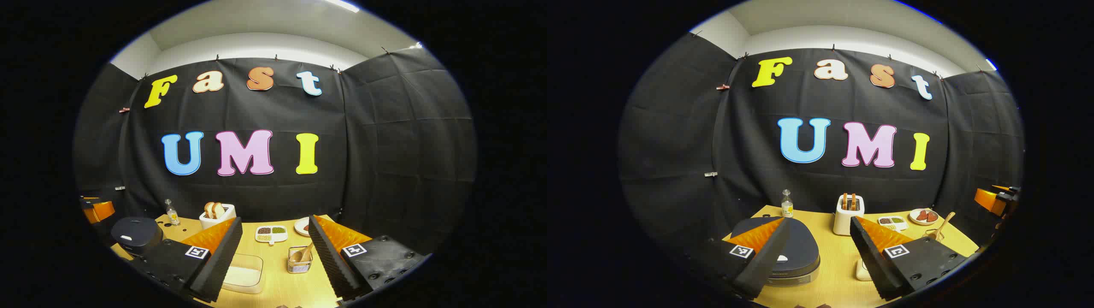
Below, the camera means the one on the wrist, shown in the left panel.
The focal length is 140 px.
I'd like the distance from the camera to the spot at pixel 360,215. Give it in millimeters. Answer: 820 millimeters, roughly.
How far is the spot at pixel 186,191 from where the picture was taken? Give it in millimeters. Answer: 742 millimeters from the camera.
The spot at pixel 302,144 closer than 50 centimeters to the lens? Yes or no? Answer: No.
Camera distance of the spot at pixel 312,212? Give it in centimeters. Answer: 96.8 centimeters.
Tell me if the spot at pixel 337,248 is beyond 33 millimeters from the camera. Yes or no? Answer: Yes.
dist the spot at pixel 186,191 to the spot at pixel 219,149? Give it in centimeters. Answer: Roughly 40.3 centimeters.
